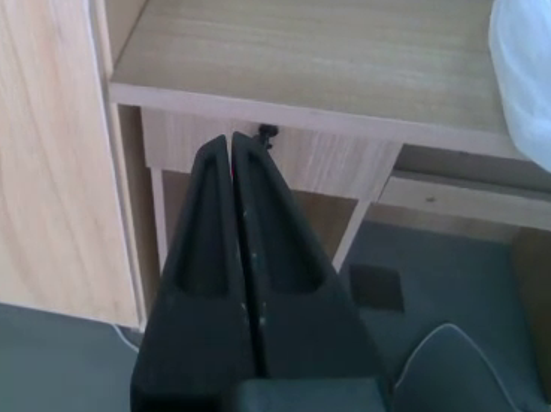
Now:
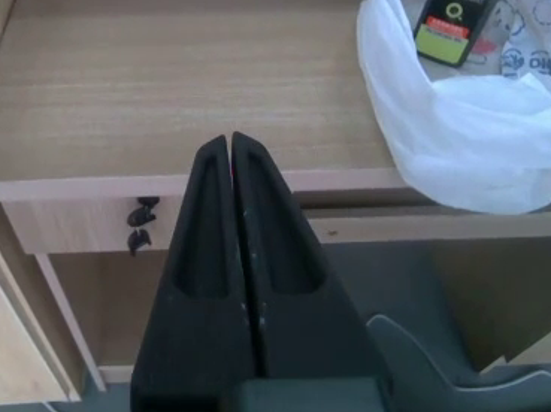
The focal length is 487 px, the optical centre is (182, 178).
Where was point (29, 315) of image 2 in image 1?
[131, 230]
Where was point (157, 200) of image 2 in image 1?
[276, 131]
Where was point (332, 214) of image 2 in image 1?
[433, 180]
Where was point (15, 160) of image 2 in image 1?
[163, 74]
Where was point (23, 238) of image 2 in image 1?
[148, 148]
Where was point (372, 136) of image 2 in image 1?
[491, 107]
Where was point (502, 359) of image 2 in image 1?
out of view
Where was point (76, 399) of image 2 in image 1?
[146, 330]
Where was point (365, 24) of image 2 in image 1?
out of view
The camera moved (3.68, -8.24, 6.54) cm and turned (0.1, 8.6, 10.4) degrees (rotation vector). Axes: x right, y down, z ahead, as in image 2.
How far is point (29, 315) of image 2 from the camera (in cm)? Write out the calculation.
In image 1: (131, 230)
Lens distortion: small
Without the rotation = (131, 230) rotated by (-0.1, -8.6, -10.4) degrees = (66, 248)
Shift in y = 248 - 315 = -67 px
Pixels from centre = 248 - 178 = 70 px
Depth = (focal length * move down - pixels from centre * move ahead) / shift = (487 * (-8.24) - 70 * 6.54) / (-67) = (-4012.88 - 457.8) / (-67) = -4470.68 / (-67) = 66.7 cm
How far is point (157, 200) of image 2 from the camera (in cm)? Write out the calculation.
In image 1: (276, 131)
Lens distortion: small
Without the rotation = (276, 131) rotated by (-0.1, -8.6, -10.4) degrees = (192, 123)
Shift in y = 123 - 200 = -77 px
Pixels from centre = 123 - 178 = -55 px
Depth = (focal length * move down - pixels from centre * move ahead) / shift = (487 * (-8.24) - (-55) * 6.54) / (-77) = (-4012.88 - (-359.7)) / (-77) = -3653.18 / (-77) = 47.4 cm
